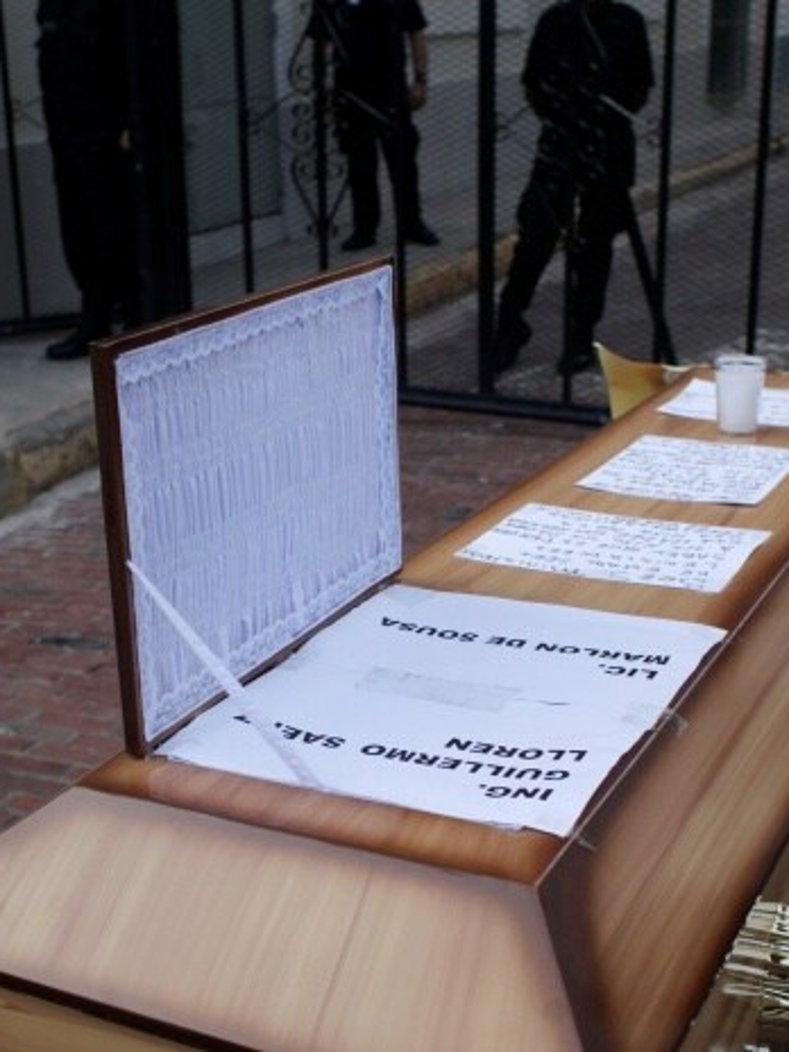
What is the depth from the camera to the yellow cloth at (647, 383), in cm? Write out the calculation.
Edges: (599, 367), (691, 367)
True size parallel to the image plane ≈ 18.6 cm
Apparent size = 691 - 599 = 92 px
Focal length ≈ 1480 px
Depth = focal length × true size / apparent size = 1480 × 18.6 / 92 = 299.2 cm
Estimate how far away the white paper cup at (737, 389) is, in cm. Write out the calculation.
Edges: (740, 353), (740, 435)
True size parallel to the image plane ≈ 13.5 cm
Apparent size = 435 - 353 = 82 px
Depth = focal length × true size / apparent size = 1480 × 13.5 / 82 = 243.7 cm
